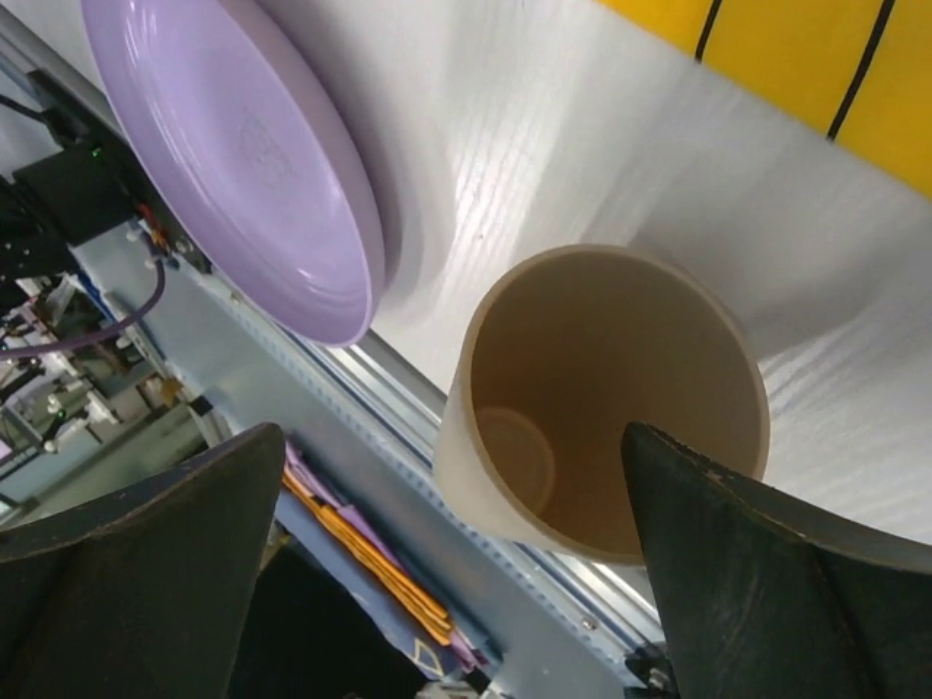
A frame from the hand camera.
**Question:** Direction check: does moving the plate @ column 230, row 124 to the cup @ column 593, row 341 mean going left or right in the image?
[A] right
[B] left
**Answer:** A

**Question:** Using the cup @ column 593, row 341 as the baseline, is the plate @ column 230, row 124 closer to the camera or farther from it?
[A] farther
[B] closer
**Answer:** A

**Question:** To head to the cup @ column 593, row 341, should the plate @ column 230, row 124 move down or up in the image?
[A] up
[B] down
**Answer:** B

